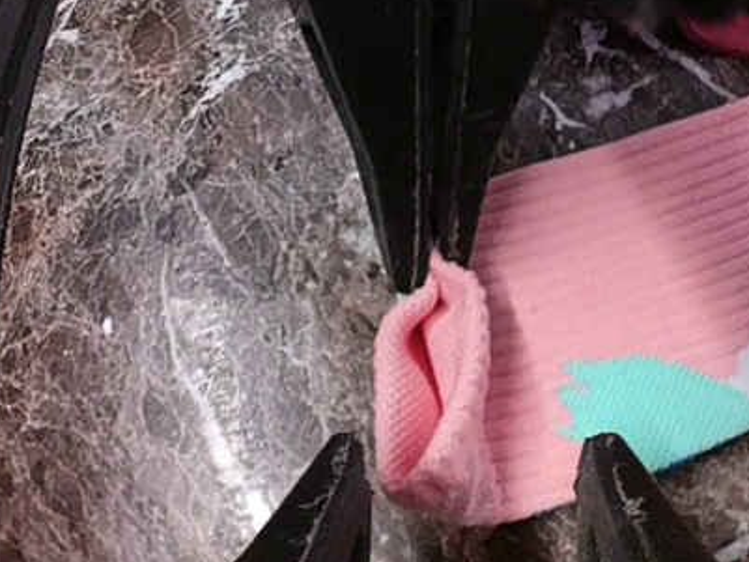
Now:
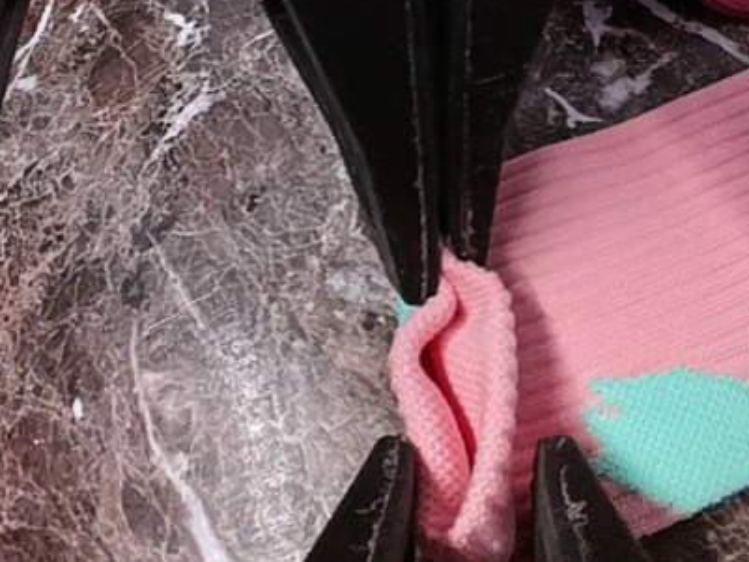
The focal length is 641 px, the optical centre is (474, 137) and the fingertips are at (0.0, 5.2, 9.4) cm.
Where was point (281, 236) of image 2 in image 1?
[302, 194]
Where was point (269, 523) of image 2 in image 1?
[274, 431]
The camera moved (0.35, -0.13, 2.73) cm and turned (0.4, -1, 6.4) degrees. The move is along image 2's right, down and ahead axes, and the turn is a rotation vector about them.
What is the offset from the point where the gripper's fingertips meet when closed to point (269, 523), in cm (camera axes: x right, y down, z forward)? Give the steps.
Same point in image 1: (274, 431)
Lens distortion: too large to triangulate
Estimated depth ≈ 10.1 cm
Right of the camera ≈ -3.8 cm
Down from the camera ≈ 7.2 cm
From the fingertips = (right, down, depth) − fingertips = (-3.8, 7.2, 10.1) − (0.0, 5.2, 9.4) = (-3.8, 2.0, 0.7) cm
Would the fingertips close on that exact spot? no
